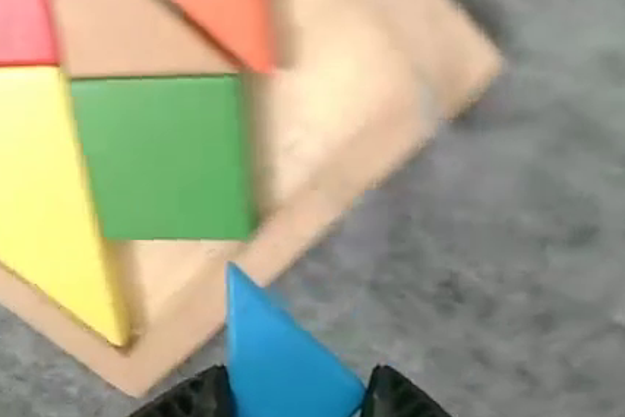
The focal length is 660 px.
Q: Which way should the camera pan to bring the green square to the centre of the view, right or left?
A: left
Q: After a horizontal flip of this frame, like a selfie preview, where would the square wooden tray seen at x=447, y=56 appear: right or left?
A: left
